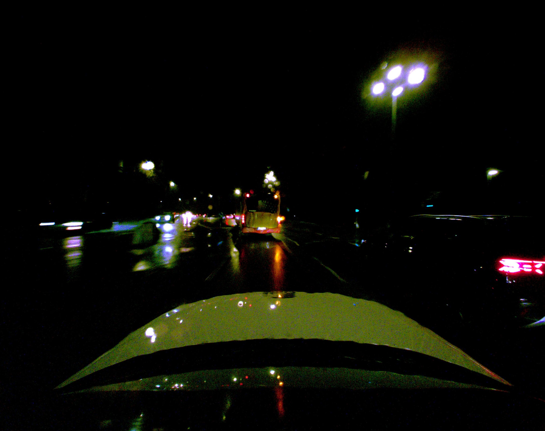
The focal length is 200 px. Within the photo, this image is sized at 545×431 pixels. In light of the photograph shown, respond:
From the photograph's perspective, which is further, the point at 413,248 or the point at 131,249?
the point at 131,249

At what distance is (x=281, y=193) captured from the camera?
13.4 metres

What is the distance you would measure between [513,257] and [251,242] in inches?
450

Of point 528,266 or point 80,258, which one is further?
point 80,258

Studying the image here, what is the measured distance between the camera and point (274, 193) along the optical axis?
13388 mm

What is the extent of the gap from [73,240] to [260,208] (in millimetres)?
10006

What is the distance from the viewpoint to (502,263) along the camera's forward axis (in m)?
2.45

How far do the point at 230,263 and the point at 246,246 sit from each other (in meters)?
6.27

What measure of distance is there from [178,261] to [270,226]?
7.20 m

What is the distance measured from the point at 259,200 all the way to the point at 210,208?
10.4 m

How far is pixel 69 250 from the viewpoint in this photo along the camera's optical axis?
7842 millimetres

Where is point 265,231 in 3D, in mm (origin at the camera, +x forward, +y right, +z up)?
(13159, -701, -1111)

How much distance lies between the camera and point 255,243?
42.8 ft

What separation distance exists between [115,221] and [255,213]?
12706 millimetres

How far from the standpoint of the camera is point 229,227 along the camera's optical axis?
21758mm

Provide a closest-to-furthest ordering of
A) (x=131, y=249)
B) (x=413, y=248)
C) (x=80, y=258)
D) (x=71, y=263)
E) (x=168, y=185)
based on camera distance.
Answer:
(x=413, y=248) < (x=71, y=263) < (x=80, y=258) < (x=131, y=249) < (x=168, y=185)

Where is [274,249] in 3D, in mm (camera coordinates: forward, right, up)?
(13214, -135, -2266)

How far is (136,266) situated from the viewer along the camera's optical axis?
5862mm

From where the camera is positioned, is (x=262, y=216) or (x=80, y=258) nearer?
(x=80, y=258)

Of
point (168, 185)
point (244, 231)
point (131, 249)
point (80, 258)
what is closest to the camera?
point (80, 258)

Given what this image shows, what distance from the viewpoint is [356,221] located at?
27.6m

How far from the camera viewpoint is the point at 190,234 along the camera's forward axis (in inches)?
565

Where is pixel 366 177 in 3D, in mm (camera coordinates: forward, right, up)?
(21174, 9338, 3726)
